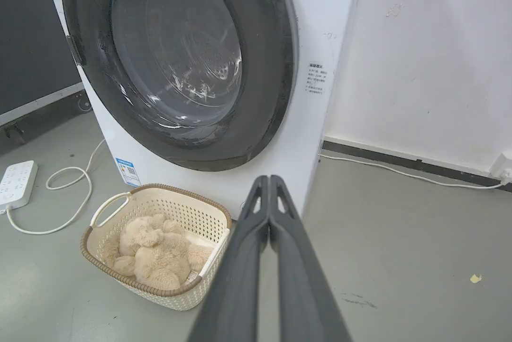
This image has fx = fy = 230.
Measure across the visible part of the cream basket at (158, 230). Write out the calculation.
Real size ≈ 25.8 cm
Endpoints: (133, 291), (177, 188)
Size in pixels = √((177 - 133)² + (291 - 188)²) = 112 px
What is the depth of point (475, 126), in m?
0.806
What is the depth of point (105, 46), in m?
0.490
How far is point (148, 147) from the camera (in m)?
0.568
